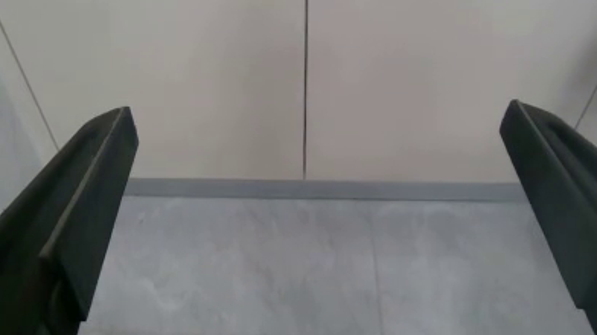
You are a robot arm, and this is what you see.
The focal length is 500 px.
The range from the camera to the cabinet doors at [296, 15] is 610 mm.
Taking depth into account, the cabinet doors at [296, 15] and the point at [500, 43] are 268 mm apart.
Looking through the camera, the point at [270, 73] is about 679 mm away.
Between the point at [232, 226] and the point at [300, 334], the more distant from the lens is the point at [232, 226].
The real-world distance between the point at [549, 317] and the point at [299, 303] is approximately 401 mm.
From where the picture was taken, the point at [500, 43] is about 639 mm away.
